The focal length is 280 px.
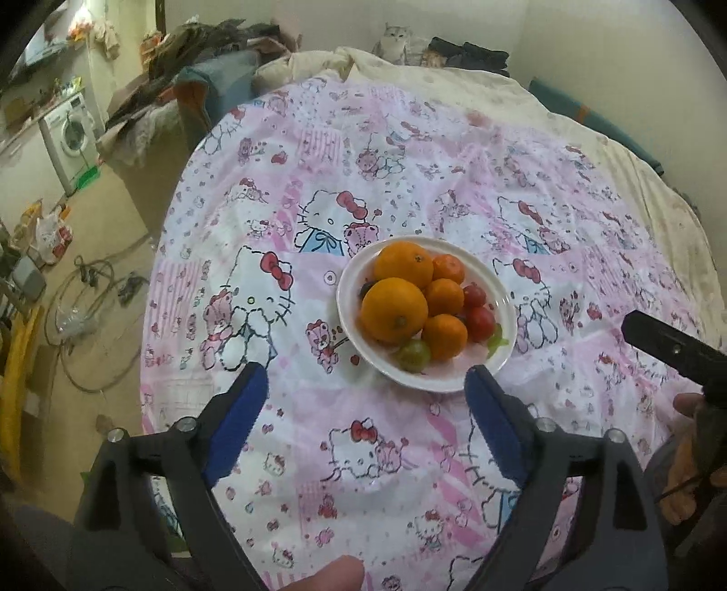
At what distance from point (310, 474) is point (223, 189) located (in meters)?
0.378

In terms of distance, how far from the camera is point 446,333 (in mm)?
247

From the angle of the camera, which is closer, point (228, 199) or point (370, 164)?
point (228, 199)

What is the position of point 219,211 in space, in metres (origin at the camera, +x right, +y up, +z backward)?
(-0.200, 0.110, -0.336)

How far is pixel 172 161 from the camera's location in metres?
0.541

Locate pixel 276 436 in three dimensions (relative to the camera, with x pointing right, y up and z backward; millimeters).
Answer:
(-70, -115, -194)

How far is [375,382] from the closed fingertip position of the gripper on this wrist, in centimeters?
12.5

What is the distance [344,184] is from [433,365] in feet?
0.975

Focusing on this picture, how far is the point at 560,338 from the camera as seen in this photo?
0.931ft

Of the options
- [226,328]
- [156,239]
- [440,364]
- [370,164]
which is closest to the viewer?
[226,328]

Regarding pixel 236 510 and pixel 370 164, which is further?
pixel 370 164

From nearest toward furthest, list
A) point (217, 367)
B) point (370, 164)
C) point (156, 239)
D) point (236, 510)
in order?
point (236, 510) → point (217, 367) → point (370, 164) → point (156, 239)

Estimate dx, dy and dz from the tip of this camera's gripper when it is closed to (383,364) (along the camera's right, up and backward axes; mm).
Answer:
(16, -28, -106)

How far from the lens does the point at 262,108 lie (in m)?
0.409

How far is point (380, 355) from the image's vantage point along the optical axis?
250mm

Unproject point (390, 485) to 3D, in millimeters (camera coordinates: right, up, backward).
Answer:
(21, -158, -189)

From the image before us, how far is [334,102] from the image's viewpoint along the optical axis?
1.854ft

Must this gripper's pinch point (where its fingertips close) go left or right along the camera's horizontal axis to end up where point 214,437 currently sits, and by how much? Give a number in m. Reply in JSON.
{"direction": "left", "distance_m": 0.042}

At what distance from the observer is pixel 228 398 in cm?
8.0

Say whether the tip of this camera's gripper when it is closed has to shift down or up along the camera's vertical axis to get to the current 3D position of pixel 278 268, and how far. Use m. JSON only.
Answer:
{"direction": "up", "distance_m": 0.060}

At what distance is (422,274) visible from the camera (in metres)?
0.283

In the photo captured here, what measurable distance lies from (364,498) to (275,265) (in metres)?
0.239

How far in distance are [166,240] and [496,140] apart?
66.8cm

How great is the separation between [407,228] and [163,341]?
1.110 feet

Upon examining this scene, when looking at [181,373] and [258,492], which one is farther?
[181,373]

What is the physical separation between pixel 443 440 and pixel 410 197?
0.327 metres

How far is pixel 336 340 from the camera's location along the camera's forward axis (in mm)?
263
